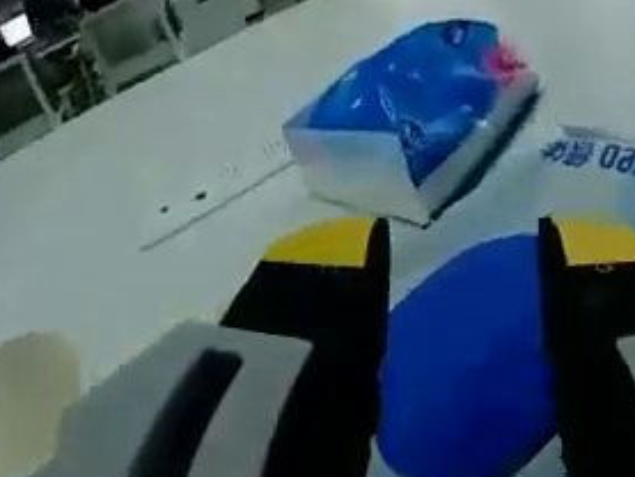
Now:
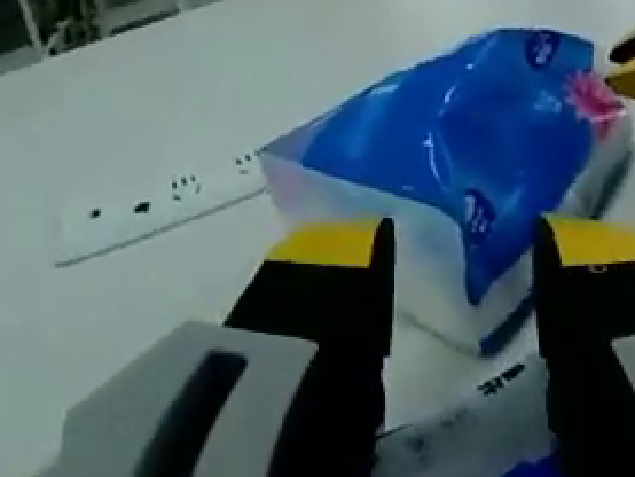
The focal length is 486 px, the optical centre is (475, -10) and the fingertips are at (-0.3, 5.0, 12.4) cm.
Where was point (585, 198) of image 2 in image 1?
[496, 126]
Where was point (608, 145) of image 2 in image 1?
[512, 92]
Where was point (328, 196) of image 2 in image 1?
[334, 144]
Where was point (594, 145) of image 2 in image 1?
[500, 93]
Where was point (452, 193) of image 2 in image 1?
[396, 123]
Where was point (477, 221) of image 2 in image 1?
[413, 138]
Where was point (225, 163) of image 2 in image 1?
[256, 155]
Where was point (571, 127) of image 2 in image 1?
[481, 84]
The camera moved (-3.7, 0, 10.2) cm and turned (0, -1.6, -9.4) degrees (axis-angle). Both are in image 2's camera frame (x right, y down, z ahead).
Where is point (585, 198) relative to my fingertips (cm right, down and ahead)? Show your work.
Match in image 1: (496, 126)
Lens distortion: too large to triangulate
Depth ≈ 17.1 cm
Right of the camera ≈ 4.2 cm
Down from the camera ≈ 8.0 cm
Offset = (right, down, depth) - fingertips = (4.2, 8.0, 17.1) - (-0.3, 5.0, 12.4) = (4.5, 3.0, 4.7) cm
Would the fingertips close on that exact spot? no
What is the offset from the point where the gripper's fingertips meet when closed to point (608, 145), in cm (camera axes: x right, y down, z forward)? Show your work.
Match in image 1: (512, 92)
Lens distortion: too large to triangulate
Depth ≈ 19.7 cm
Right of the camera ≈ 5.8 cm
Down from the camera ≈ 6.7 cm
Offset = (right, down, depth) - fingertips = (5.8, 6.7, 19.7) - (-0.3, 5.0, 12.4) = (6.1, 1.7, 7.3) cm
Would the fingertips close on that exact spot? no
